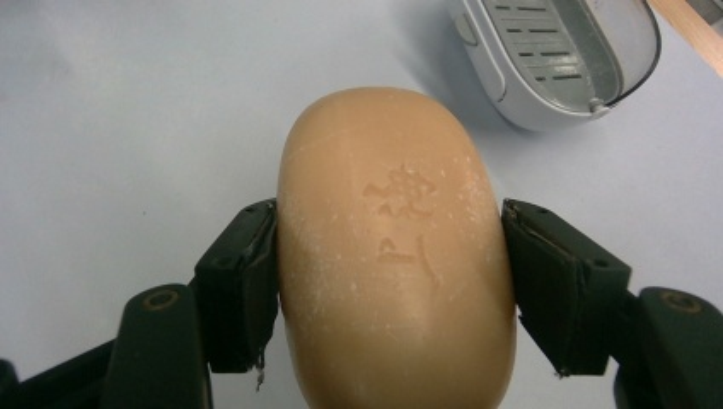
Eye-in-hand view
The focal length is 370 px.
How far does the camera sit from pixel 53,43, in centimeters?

21.7 cm

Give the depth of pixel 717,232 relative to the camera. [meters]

0.229 m

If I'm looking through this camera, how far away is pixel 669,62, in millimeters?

261 mm

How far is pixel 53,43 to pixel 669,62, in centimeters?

40.2 cm

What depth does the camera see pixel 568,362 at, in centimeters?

7.2 cm

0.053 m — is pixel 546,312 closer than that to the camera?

No

